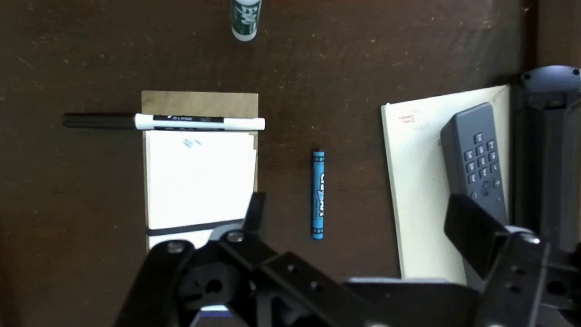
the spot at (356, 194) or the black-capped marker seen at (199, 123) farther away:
spot at (356, 194)
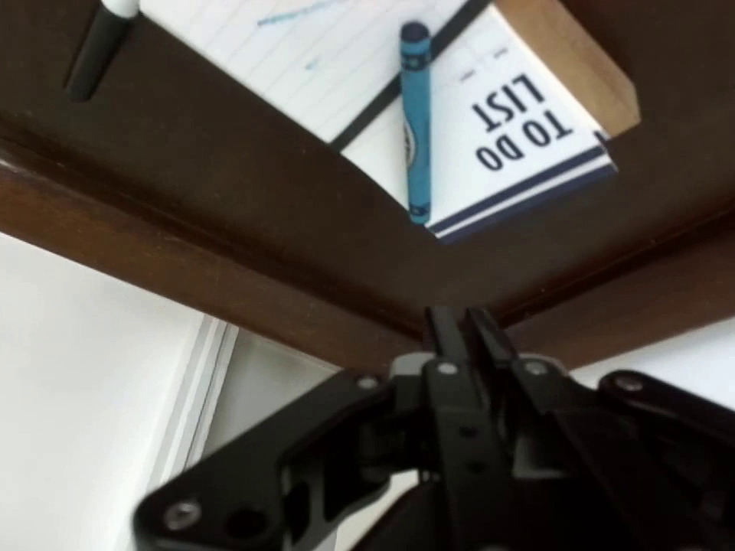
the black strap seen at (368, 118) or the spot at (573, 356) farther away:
spot at (573, 356)
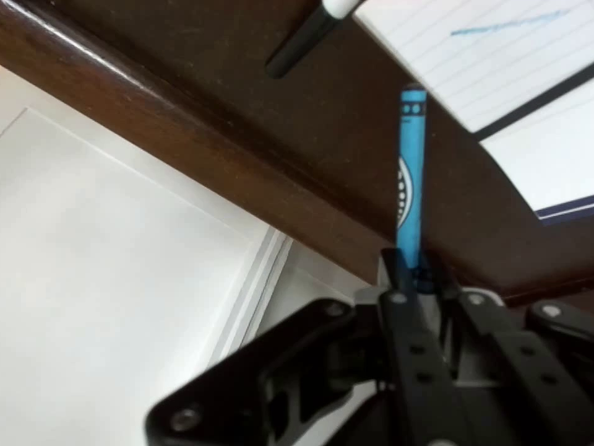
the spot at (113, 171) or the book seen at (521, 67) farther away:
spot at (113, 171)
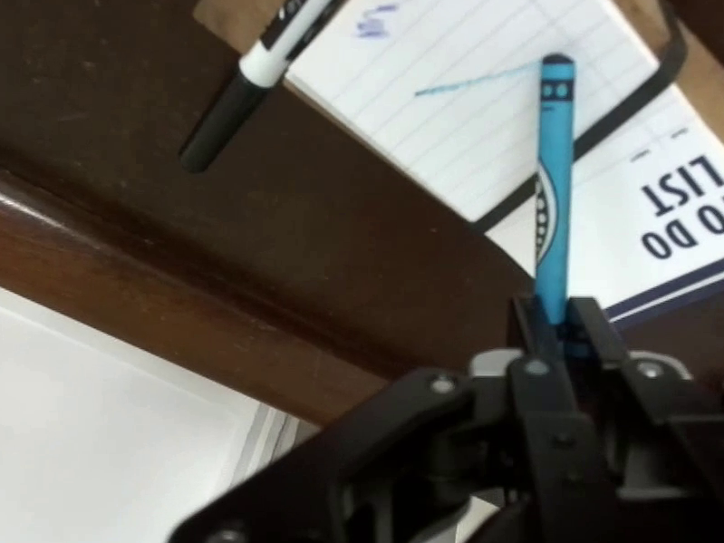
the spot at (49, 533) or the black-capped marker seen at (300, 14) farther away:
spot at (49, 533)
